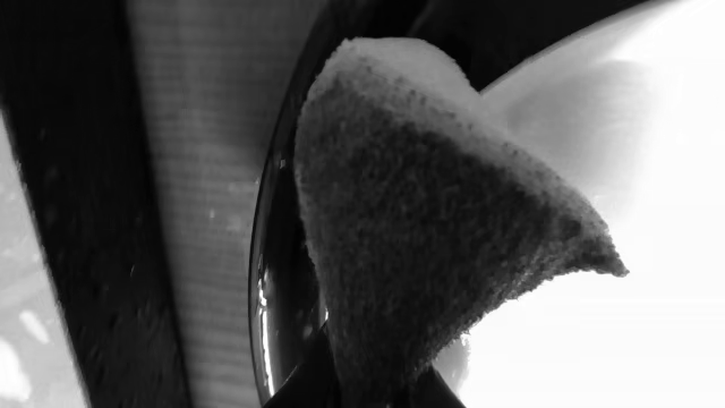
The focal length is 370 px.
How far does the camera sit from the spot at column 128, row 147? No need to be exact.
0.10 m
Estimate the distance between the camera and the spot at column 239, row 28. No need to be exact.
0.09 m
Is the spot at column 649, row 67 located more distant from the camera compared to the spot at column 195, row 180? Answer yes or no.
no
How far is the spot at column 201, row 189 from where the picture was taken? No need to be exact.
0.11 m
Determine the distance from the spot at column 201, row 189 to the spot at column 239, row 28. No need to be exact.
0.05 m
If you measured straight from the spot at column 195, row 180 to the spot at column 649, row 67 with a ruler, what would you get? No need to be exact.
0.12 m
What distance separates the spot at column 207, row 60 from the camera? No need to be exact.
0.10 m
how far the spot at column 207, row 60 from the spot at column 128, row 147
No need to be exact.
0.03 m
